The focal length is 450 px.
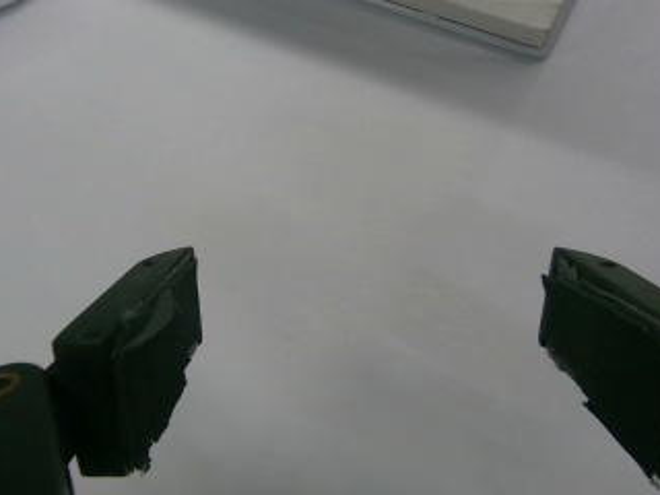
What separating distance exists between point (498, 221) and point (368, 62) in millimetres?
100

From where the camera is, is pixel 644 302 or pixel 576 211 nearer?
pixel 644 302

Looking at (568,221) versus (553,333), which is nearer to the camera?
(553,333)

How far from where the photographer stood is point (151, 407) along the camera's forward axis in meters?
0.073

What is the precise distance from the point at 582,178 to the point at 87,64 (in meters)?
0.244

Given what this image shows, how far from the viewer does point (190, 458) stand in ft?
0.507

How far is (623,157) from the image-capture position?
0.603 ft

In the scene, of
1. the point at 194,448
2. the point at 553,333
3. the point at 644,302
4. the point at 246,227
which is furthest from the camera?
the point at 246,227

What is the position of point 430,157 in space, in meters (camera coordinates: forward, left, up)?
(0.192, -0.043, 0.038)

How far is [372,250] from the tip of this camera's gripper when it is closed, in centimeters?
6.6

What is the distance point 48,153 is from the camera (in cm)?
21.2

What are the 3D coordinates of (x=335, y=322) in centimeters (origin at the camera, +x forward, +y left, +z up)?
(16.8, -0.2, -2.8)

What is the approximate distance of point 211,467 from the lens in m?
0.153

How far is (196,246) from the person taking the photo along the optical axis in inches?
7.32

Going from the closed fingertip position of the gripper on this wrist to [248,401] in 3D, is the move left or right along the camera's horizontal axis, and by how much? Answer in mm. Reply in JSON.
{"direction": "left", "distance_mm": 38}

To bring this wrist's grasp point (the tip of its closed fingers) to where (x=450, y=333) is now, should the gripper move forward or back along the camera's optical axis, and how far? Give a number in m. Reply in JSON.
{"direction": "forward", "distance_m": 0.051}

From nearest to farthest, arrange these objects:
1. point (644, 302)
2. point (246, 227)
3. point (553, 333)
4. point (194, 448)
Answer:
point (644, 302)
point (553, 333)
point (194, 448)
point (246, 227)

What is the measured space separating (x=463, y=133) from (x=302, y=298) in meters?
0.100

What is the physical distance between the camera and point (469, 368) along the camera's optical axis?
0.157 m

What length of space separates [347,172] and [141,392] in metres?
0.140

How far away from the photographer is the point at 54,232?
0.195 m

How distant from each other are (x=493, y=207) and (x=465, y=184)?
0.015 m

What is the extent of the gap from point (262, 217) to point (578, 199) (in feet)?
0.421

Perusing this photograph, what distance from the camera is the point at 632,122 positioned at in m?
0.189

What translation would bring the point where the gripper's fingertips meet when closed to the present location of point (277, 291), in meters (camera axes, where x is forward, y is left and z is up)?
(0.063, 0.030, -0.009)

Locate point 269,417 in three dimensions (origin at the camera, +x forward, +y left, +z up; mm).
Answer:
(157, 21, -60)

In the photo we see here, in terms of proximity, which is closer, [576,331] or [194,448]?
[576,331]
